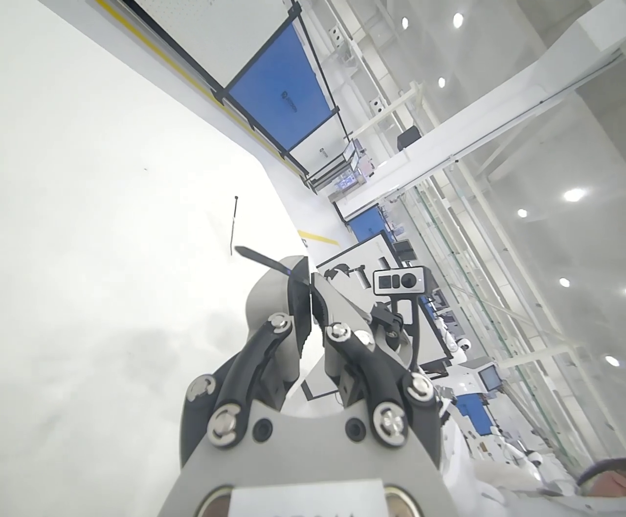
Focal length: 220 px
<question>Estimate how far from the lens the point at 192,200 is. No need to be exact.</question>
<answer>approx. 33 cm</answer>
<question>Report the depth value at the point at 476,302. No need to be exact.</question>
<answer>approx. 390 cm</answer>
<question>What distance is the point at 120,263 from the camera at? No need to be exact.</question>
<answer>approx. 20 cm</answer>
